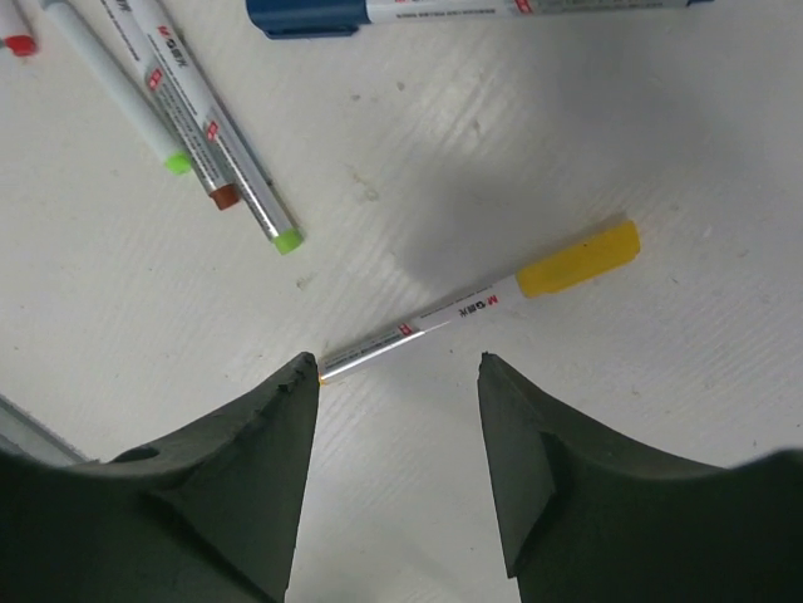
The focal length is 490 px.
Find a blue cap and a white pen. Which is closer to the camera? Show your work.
Blue cap: at (282, 19), depth ≈ 15.9 cm
White pen: at (129, 99), depth ≈ 18.6 cm
Comparison: 15.9 < 18.6
Closer to the camera: blue cap
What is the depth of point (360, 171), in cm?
18.2
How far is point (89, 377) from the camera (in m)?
0.258
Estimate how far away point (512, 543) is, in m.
0.103
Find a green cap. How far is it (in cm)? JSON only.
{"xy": [291, 238], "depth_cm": 19.2}
